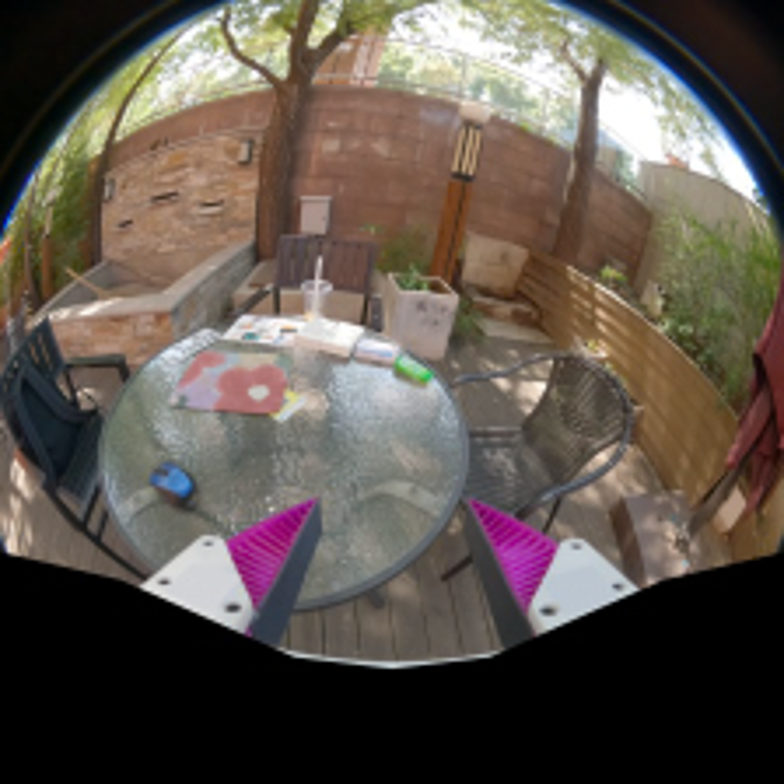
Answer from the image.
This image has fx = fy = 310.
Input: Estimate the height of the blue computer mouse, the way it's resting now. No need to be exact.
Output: about 3 cm
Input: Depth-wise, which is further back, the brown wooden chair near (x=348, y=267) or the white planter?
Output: the white planter
